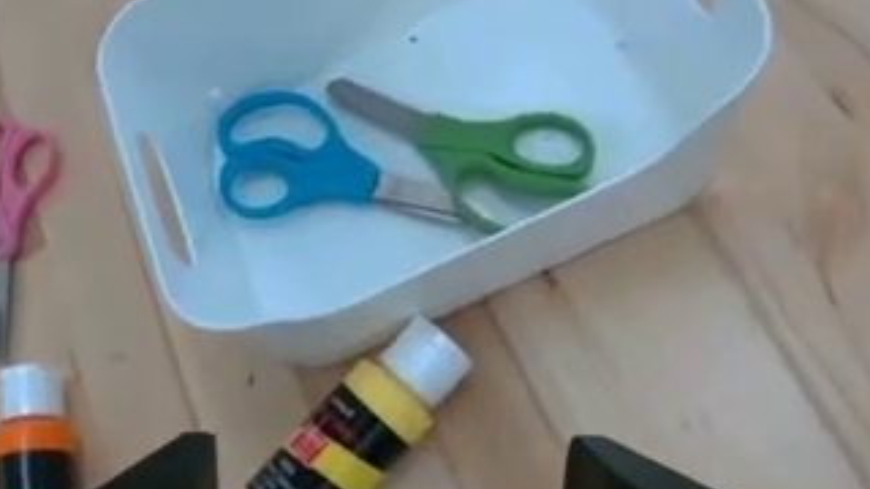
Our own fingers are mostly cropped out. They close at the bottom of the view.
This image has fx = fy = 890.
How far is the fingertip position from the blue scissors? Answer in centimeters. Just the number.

25.9

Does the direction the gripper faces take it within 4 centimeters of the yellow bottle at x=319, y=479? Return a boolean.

False

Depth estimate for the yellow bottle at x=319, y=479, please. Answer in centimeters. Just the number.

29.8

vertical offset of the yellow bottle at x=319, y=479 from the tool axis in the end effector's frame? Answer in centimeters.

9.9 down

